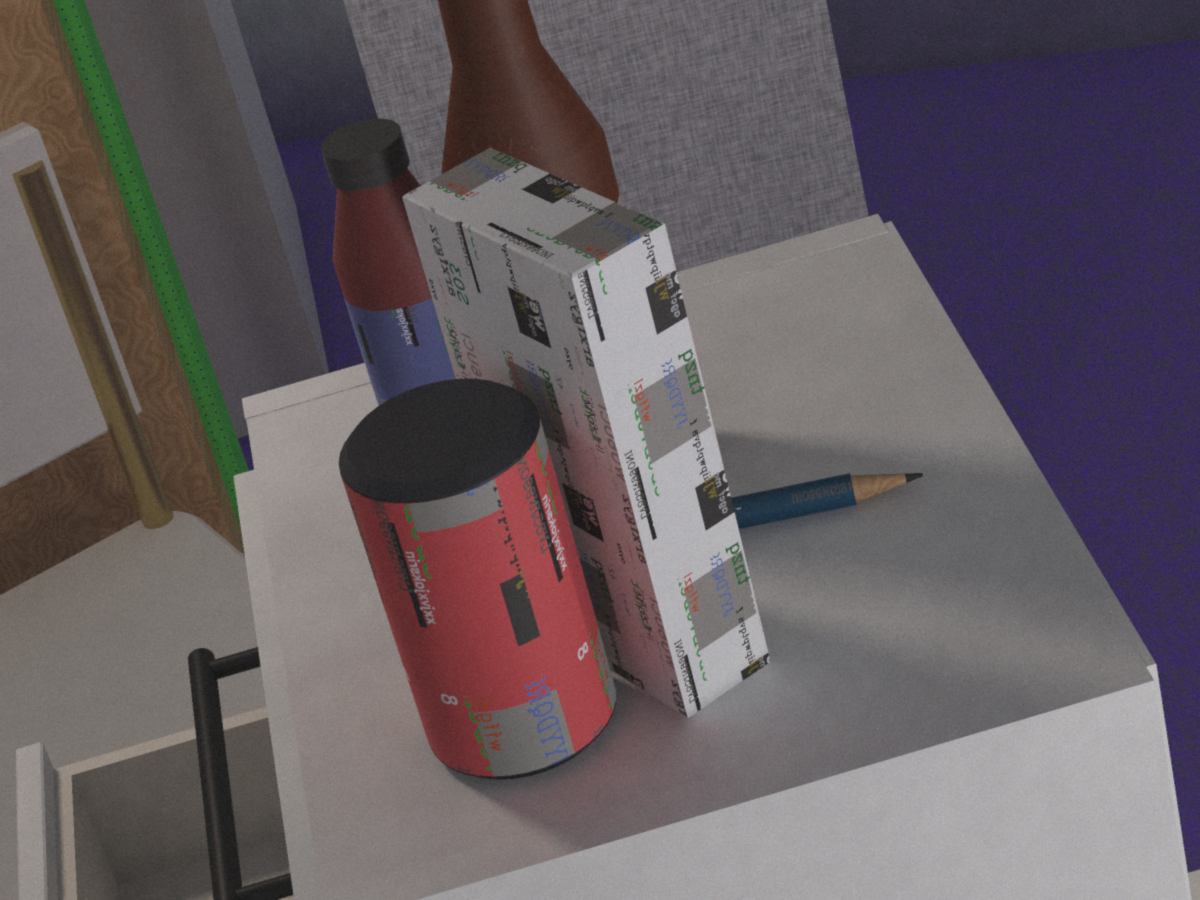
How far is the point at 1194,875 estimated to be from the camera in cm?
161.2

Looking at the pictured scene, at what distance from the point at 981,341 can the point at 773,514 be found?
93.38 inches

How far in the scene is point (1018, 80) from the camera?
3.90m

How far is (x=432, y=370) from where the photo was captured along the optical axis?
108.7cm

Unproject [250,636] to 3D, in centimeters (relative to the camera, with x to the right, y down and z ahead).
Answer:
(-28.8, 15.3, 240.5)

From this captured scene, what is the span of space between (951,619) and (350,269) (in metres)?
0.26

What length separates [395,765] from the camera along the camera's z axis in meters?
0.99

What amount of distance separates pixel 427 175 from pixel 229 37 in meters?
1.06

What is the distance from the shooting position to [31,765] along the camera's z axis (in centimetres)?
124.4

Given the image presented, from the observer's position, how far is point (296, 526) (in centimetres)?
112.9

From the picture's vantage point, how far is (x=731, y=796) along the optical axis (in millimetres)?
939

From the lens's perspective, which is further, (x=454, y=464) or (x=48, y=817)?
(x=48, y=817)

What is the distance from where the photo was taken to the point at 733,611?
973 millimetres

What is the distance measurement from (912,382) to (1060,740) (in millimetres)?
211

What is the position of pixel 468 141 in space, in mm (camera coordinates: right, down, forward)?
(-46, -107, 1018)

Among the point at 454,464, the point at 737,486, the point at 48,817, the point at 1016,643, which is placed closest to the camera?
the point at 454,464

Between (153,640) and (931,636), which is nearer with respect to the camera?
(931,636)

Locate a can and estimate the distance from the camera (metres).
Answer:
(479,577), 0.922 metres
